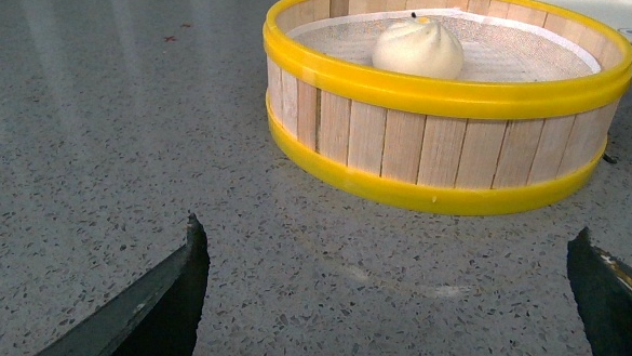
### Can you confirm the bun at 418,48 lies to the right of the end effector?
Yes

### how far do I still have to push forward to be even with the bun at 418,48
Measure in cm. Reply in plain English.
The bun at 418,48 is 17.8 centimeters ahead.

